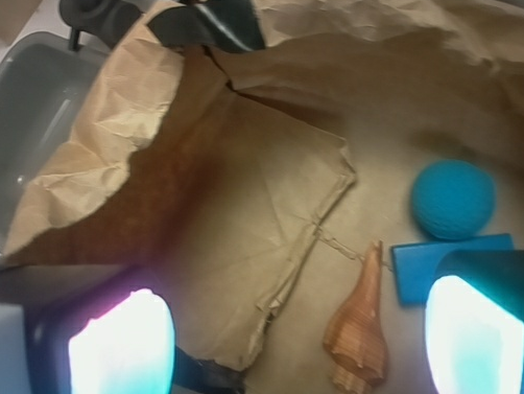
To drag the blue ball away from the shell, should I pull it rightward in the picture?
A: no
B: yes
B

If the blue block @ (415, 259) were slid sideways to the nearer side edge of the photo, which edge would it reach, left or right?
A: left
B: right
B

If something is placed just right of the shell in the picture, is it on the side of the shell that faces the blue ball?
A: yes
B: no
A

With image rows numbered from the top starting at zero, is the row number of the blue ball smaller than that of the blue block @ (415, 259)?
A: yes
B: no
A

